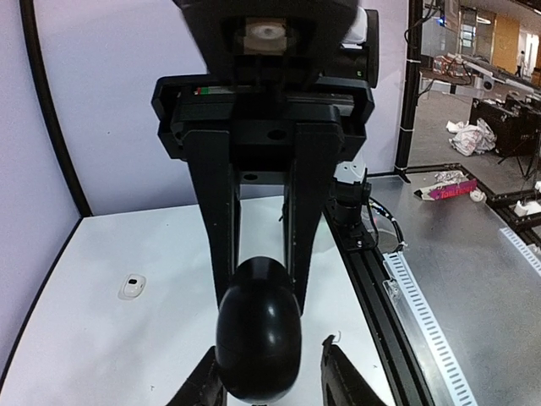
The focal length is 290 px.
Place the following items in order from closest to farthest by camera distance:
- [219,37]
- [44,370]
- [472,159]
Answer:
[219,37], [44,370], [472,159]

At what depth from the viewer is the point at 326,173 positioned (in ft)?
0.372

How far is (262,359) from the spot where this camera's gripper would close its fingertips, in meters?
0.030

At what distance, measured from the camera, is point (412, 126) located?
75.0cm

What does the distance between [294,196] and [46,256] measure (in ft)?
2.610

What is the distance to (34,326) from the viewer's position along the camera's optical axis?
17.82 inches

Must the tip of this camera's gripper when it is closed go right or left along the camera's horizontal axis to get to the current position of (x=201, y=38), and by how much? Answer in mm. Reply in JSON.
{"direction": "left", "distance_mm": 18}

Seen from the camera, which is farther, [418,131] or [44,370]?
[418,131]

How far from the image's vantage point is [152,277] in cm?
57.2

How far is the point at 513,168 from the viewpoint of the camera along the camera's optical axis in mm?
2287

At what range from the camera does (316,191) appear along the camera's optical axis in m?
0.114

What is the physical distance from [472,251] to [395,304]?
265mm

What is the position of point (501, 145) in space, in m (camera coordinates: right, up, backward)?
(2.664, 0.667, -2.461)

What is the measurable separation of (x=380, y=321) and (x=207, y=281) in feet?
1.107

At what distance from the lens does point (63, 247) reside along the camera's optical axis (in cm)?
69.1

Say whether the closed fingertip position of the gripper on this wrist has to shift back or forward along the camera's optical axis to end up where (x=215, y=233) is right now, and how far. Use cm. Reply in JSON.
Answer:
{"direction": "forward", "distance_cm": 2.0}

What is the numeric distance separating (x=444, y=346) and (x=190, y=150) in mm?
497

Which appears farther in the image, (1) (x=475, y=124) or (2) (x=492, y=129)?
(1) (x=475, y=124)

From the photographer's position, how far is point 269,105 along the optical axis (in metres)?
0.112

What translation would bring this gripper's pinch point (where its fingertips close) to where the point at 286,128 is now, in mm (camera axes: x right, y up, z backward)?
(6, 84, -21)

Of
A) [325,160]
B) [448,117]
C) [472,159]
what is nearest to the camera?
[325,160]

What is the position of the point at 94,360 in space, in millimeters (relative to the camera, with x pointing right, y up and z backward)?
(-304, -278, -404)

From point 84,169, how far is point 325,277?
29.44 inches

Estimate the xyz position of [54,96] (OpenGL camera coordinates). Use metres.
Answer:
(-0.593, 0.303, -0.630)

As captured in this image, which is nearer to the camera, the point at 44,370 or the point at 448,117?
the point at 44,370

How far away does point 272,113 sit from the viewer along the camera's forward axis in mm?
110

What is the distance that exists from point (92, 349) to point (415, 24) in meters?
1.011
